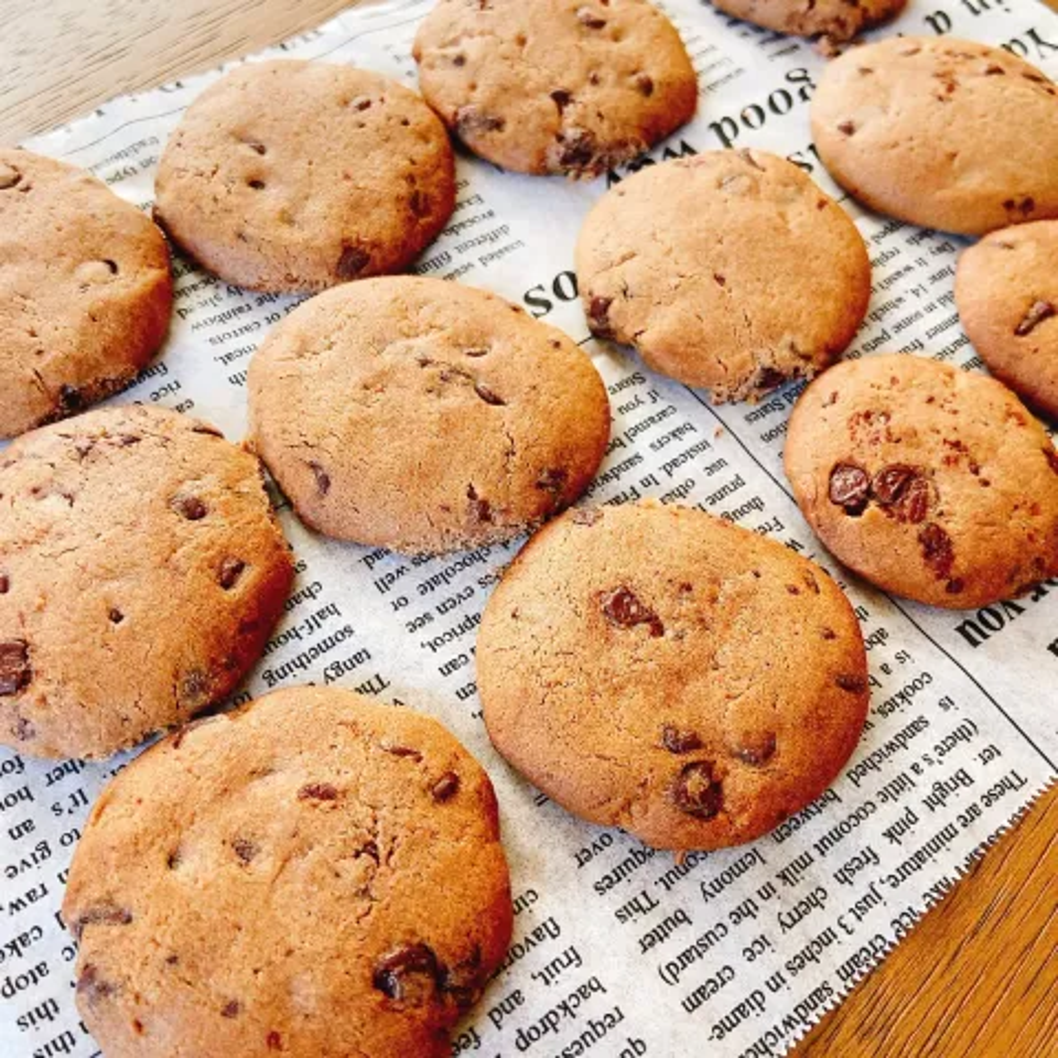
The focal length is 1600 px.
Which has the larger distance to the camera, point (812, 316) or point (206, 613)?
point (812, 316)

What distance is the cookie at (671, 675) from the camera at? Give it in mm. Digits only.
253

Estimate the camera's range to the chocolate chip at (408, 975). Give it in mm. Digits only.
230

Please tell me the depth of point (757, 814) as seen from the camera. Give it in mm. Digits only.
248

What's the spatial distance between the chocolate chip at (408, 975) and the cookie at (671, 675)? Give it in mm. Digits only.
61

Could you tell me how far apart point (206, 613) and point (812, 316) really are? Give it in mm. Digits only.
123

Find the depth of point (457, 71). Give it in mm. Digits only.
323

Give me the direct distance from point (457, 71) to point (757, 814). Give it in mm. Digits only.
163

